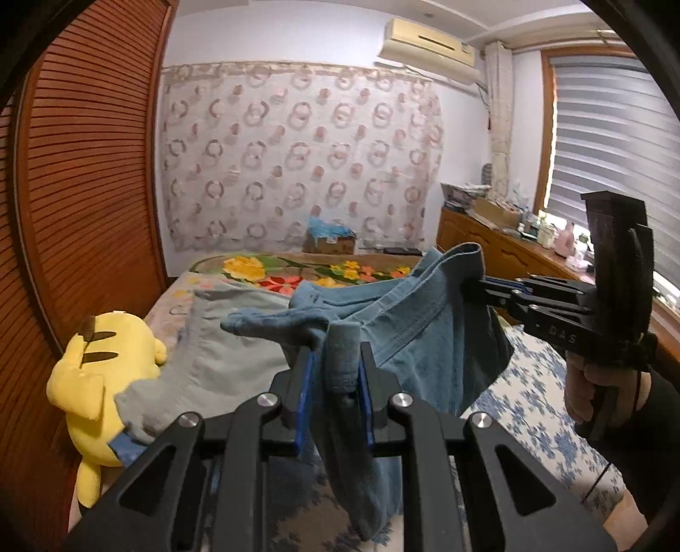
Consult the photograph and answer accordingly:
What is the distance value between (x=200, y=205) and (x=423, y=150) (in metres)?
1.855

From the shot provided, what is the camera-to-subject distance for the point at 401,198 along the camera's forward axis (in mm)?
2057

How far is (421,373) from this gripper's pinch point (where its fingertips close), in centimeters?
6.4

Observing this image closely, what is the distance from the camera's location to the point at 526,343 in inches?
16.93

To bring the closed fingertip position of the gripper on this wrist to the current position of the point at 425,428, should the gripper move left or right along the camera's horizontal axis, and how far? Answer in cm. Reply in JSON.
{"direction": "right", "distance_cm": 2.5}

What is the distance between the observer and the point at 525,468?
0.041m

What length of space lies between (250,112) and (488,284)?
2.000 m

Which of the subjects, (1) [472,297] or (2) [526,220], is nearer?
(1) [472,297]

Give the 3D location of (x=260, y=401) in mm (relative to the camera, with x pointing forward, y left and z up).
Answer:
(73, 24, -37)

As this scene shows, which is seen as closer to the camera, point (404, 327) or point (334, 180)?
point (404, 327)

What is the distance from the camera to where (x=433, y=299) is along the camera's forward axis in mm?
180

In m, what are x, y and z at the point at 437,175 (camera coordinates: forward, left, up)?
(2.048, -0.881, 0.946)

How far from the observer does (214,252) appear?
1966 millimetres

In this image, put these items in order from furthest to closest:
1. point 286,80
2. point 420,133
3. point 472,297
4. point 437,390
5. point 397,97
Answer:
point 420,133
point 397,97
point 286,80
point 472,297
point 437,390

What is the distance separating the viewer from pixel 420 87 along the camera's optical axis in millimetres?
1627

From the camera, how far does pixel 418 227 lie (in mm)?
2184

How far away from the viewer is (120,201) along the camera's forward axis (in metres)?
0.636

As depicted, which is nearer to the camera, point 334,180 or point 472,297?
point 472,297

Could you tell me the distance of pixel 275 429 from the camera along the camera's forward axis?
0.066 meters

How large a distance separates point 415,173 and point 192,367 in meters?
2.174

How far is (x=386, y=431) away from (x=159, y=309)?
39.80 inches

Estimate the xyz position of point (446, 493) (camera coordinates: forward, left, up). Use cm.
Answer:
(3.9, -2.4, -4.6)

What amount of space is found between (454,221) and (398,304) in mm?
2179

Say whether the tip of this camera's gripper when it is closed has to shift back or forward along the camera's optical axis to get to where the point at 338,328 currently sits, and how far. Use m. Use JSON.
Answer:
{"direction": "back", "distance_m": 0.031}

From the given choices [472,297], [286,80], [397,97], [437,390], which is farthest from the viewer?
[397,97]

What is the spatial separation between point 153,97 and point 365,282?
1.317m

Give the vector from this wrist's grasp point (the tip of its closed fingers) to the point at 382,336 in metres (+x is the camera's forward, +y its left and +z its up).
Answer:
(0.023, -0.027, 0.002)
